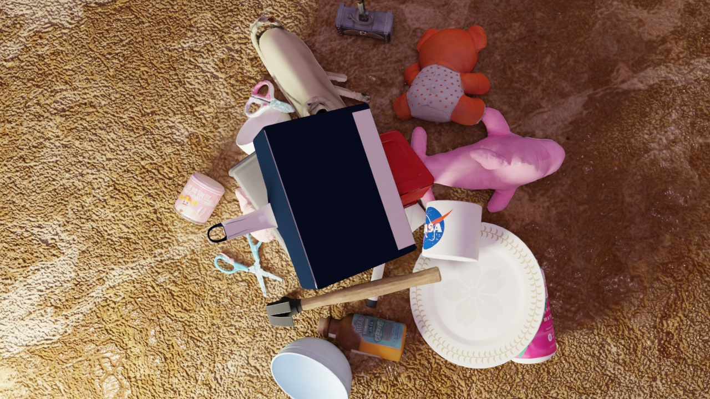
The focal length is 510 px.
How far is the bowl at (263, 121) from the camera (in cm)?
91.1
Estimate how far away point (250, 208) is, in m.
0.89
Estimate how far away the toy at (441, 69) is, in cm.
87.3
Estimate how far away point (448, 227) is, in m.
0.82
